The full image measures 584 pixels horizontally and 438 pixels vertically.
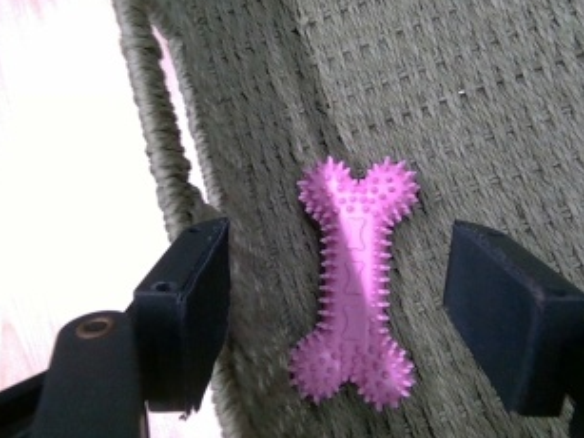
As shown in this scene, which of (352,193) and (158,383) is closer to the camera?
(158,383)

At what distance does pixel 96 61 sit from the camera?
27.0 centimetres

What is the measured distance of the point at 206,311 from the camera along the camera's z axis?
0.261 feet

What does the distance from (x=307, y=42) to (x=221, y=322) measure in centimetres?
19.7

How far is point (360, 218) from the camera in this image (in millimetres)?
197

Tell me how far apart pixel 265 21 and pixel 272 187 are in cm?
10.2

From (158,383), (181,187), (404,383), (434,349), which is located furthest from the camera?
(434,349)

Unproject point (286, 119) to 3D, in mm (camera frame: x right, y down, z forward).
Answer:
(-3, -58, 238)

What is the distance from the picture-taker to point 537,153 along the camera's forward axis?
212mm

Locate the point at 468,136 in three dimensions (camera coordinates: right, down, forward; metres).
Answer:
(0.095, -0.044, 0.219)

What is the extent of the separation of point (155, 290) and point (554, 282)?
6.7 cm

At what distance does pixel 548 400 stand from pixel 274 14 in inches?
9.51

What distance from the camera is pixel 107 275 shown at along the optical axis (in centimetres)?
25.1

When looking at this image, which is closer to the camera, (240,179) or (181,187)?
(181,187)

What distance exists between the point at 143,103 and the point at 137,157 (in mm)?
143

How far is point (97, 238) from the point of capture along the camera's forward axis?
0.255 m

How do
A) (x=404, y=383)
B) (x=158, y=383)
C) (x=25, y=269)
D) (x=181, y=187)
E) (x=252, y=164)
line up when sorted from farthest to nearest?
(x=25, y=269), (x=252, y=164), (x=404, y=383), (x=181, y=187), (x=158, y=383)

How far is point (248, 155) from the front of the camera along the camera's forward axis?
0.784 feet

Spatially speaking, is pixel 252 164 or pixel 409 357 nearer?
pixel 409 357

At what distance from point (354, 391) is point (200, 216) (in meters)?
0.142

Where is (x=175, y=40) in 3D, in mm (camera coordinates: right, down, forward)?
(-50, -77, 178)

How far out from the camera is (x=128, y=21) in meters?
0.129

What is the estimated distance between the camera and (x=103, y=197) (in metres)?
0.258
